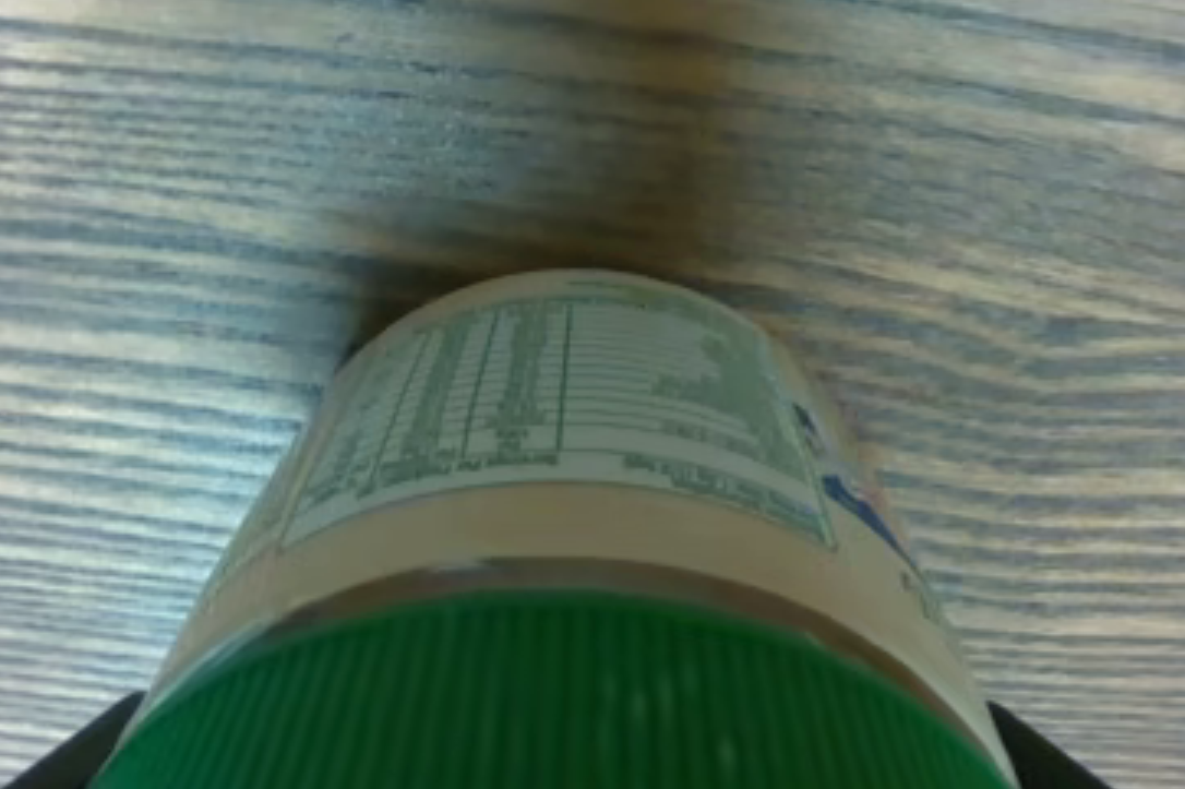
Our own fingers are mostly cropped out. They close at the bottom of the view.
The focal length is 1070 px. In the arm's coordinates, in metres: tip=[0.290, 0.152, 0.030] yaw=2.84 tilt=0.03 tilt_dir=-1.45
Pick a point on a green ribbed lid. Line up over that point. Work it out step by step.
Green ribbed lid: pixel (525, 774)
Going straight down, the gripper lands at: (590, 530)
Error right in the image ≈ -0.002 m
Error up in the image ≈ 0.029 m (measured in the arm's xy plane; from this camera angle, the point appears below the landing spot)
Image right, in the arm's axes = (cos(yaw), sin(yaw)) = (cos(2.84), sin(2.84)) = (-0.955, 0.297)
Image up, in the arm's axes = (-sin(yaw), cos(yaw)) = (-0.297, -0.955)
Move = error right · image right + error up · image up = -0.002 · (-0.955, 0.297) + 0.029 · (-0.297, -0.955) = (-0.007, -0.028) m
Goal = tip + move = (0.290, 0.152) + (-0.007, -0.028) = (0.283, 0.124) m
Distance to move = √((-0.007)² + (-0.028)²) = 0.029 m
Lined up before moving (within 0.02 m)? 0.029 ≥ 0.02, so no
